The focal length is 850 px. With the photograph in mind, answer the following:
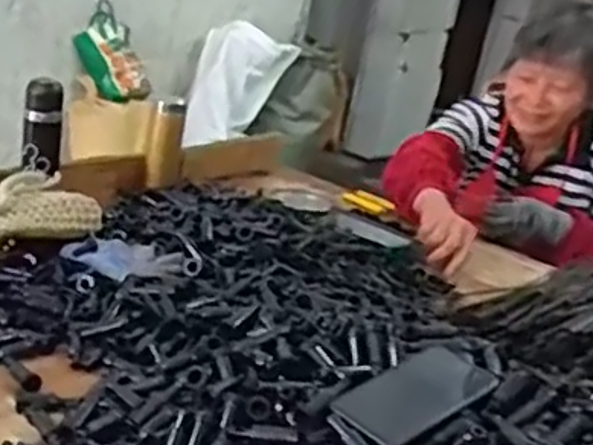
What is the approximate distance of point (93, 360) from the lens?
0.944 m

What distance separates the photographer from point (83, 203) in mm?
1159

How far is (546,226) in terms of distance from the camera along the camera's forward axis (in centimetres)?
161.1

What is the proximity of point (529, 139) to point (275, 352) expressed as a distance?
0.919m

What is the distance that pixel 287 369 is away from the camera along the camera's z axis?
0.859 metres

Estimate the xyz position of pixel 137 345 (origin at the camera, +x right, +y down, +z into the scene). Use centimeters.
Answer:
(-18.1, 14.1, 96.0)

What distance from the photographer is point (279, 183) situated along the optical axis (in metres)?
1.665

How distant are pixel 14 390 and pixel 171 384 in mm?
168

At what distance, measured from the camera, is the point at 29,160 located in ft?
4.097

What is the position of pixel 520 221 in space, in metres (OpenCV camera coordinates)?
(0.364, 0.002, 1.600)

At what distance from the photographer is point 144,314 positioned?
3.314ft

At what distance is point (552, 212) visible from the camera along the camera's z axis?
1.604m

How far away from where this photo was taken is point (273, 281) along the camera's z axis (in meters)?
1.098

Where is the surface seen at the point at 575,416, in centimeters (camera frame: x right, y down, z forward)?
(23.5, 17.3, 82.5)

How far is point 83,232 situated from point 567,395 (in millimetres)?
625
